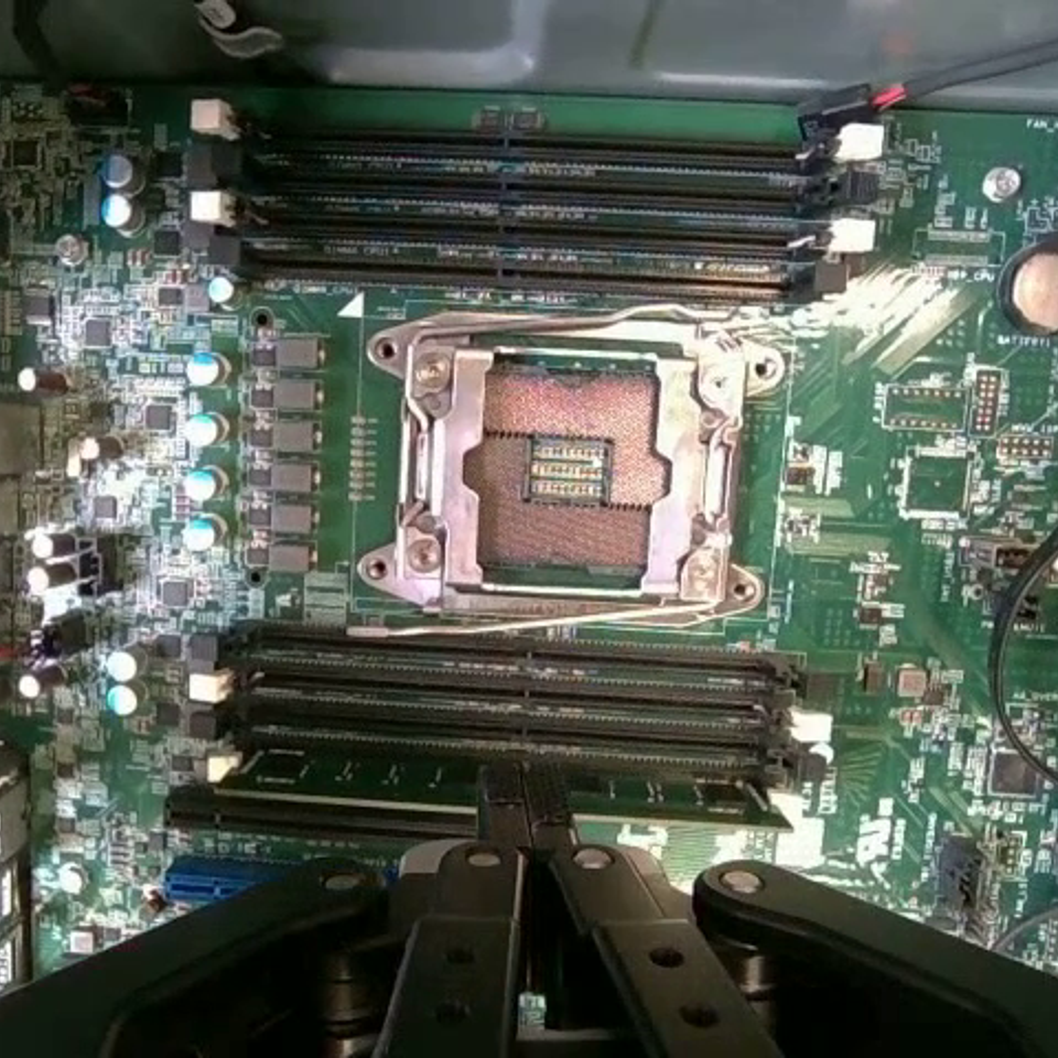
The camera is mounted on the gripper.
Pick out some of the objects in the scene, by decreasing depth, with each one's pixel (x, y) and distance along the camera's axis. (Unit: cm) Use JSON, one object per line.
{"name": "blue expansion slot", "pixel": [188, 878], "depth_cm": 23.0}
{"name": "black RAM slot", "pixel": [186, 807], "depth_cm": 22.6}
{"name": "black RAM slot", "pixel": [474, 717], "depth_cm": 22.5}
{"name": "black RAM slot", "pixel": [629, 759], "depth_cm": 22.5}
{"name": "black RAM slot", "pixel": [580, 660], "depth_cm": 22.2}
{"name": "silver CPU socket", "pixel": [554, 468], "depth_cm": 21.8}
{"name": "black RAM slot", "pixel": [400, 254], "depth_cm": 21.5}
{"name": "black RAM slot", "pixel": [552, 212], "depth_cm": 21.1}
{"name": "black RAM slot", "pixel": [382, 173], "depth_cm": 21.1}
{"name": "black RAM slot", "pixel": [459, 232], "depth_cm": 21.1}
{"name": "black RAM slot", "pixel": [783, 157], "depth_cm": 20.3}

